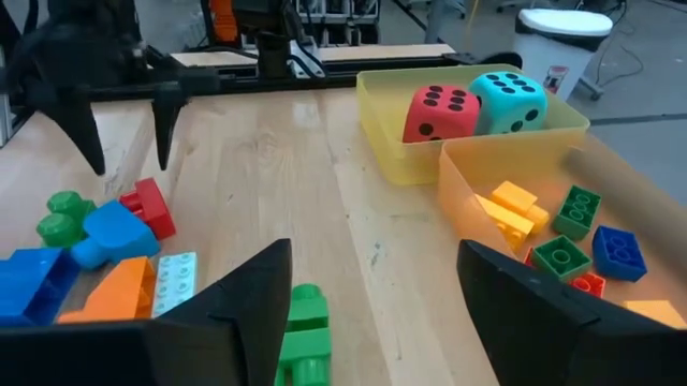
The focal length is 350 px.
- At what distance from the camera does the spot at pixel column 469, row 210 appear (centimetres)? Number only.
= 32.3
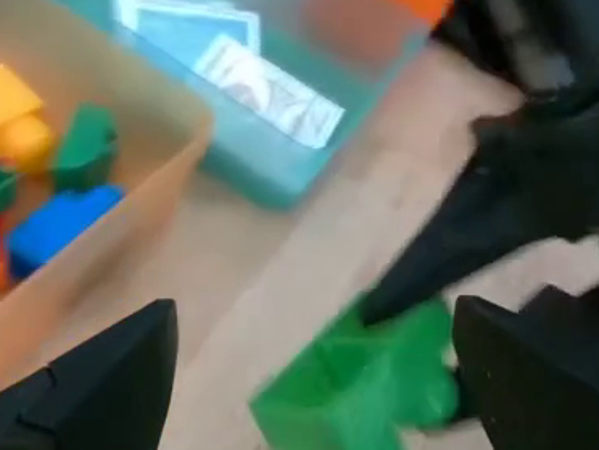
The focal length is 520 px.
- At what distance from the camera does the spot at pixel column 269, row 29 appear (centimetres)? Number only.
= 42.1
